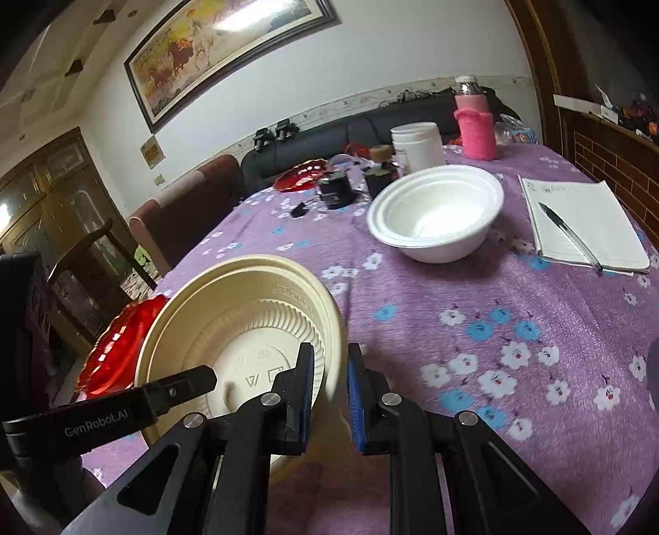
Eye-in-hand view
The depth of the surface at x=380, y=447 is 6.3 centimeters.
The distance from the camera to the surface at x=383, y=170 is 36.2 centimeters.
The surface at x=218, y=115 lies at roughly 153.3 centimeters from the camera.
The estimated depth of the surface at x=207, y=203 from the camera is 150.3 centimeters.
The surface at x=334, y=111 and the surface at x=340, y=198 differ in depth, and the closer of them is the surface at x=340, y=198.
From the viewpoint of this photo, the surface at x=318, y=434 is 9.1 centimeters away.
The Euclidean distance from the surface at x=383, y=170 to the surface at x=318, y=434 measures 37.3 centimeters.
